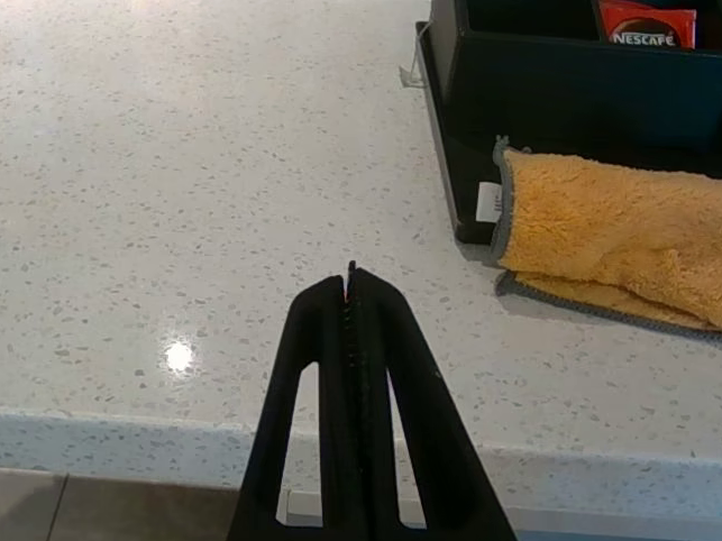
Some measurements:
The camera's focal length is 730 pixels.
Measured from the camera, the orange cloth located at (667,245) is 332 mm away.
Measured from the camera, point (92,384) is 271 mm away.
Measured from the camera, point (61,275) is 315 mm away.
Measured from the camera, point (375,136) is 426 mm away.
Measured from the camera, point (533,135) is 432 mm away.
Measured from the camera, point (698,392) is 307 mm away.
